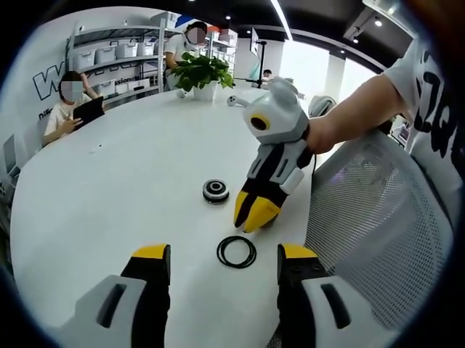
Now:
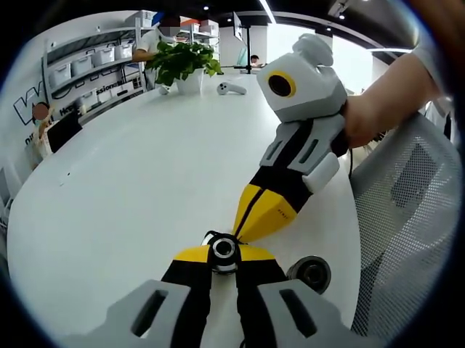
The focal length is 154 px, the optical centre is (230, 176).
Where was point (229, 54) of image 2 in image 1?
[244, 67]
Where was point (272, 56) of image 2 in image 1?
[284, 71]
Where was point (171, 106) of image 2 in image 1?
[188, 109]
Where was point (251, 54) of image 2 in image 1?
[264, 68]
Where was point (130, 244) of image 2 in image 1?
[158, 187]
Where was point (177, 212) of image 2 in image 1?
[191, 173]
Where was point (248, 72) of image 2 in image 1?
[258, 86]
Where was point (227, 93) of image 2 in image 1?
[235, 105]
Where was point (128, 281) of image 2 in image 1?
[153, 206]
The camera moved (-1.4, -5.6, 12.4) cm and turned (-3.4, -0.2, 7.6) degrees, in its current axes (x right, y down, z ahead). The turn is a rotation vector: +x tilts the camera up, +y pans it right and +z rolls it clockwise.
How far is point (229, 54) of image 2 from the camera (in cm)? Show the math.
In image 1: (244, 67)
Lens distortion: too large to triangulate
Estimated depth ~ 365.0 cm
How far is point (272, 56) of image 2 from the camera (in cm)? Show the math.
In image 1: (284, 71)
Lens distortion: too large to triangulate
Estimated depth ~ 362.7 cm
